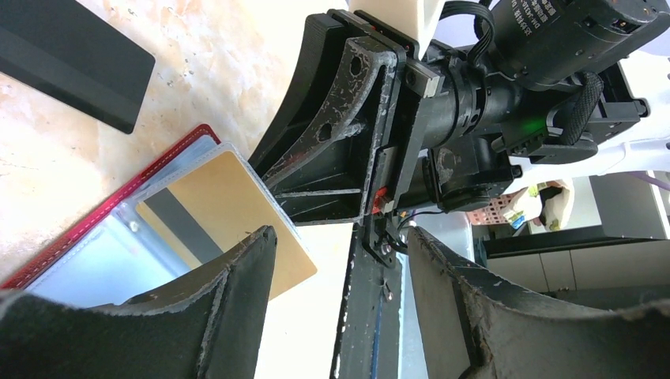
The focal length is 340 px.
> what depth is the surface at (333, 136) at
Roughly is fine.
Roughly 16 centimetres from the viewpoint.
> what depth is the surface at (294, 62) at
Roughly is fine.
Roughly 33 centimetres from the viewpoint.
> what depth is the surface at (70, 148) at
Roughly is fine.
Roughly 15 centimetres from the viewpoint.
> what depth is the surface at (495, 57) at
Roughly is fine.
Roughly 19 centimetres from the viewpoint.
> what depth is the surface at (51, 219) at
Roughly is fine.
Roughly 14 centimetres from the viewpoint.
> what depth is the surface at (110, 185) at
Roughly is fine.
Roughly 16 centimetres from the viewpoint.
